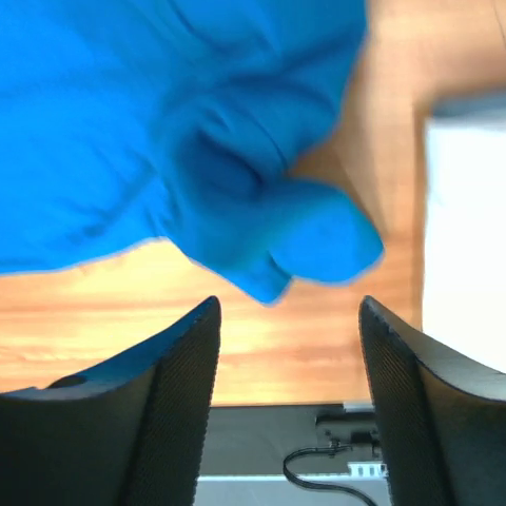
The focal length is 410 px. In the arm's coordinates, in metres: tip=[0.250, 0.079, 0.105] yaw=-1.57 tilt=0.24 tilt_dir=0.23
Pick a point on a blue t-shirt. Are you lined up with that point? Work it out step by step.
Blue t-shirt: at (125, 121)
Spot straight below the gripper: (297, 229)
Offset right in the picture ≈ -0.087 m
Offset up in the picture ≈ 0.038 m
Picture right, in the arm's axes = (cos(yaw), sin(yaw)) = (cos(-1.57), sin(-1.57)) = (0.001, -1.000)
Picture up, in the arm's axes = (-sin(yaw), cos(yaw)) = (1.000, 0.001)
Move = offset right × picture right + offset up × picture up = -0.087 × (0.001, -1.000) + 0.038 × (1.000, 0.001) = (0.038, 0.087) m
Goal = tip + move = (0.250, 0.079) + (0.038, 0.087) = (0.288, 0.166) m
Length of the move = √(0.038² + 0.087²) = 0.095 m
Lined up (within 0.02 m)? 0.095 ≥ 0.02, so no
